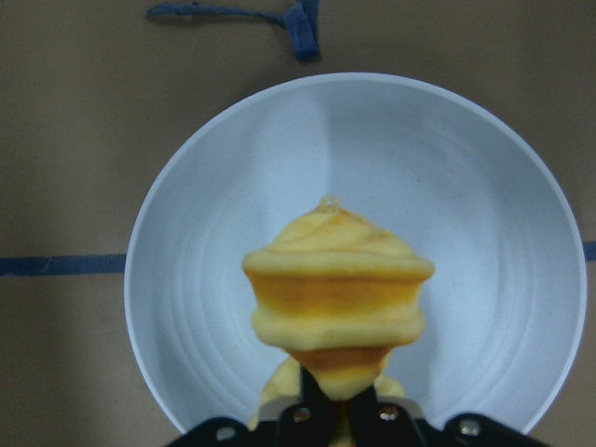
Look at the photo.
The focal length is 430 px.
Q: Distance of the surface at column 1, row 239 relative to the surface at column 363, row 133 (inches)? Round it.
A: 8 inches.
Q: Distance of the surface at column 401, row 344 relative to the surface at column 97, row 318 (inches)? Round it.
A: 7 inches.
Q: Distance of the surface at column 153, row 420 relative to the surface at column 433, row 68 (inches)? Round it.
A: 9 inches.
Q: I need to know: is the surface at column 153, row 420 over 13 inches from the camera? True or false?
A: False.
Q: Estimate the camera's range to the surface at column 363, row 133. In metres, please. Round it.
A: 0.19 metres.
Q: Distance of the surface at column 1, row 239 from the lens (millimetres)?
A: 222 millimetres.
